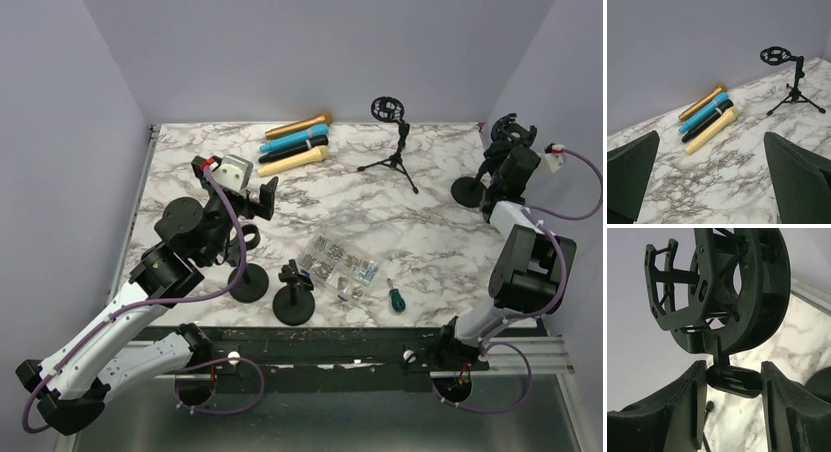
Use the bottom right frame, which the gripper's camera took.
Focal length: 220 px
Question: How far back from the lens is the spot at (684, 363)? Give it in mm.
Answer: Looks like 516 mm.

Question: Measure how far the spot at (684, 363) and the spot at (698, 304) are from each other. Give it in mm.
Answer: Approximately 413 mm.

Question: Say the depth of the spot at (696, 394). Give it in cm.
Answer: 11.7 cm or so.

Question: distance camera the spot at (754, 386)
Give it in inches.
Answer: I'd estimate 5.2 in.

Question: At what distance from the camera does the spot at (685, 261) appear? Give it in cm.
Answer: Looks like 39.9 cm.

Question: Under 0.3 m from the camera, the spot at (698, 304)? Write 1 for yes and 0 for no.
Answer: 1

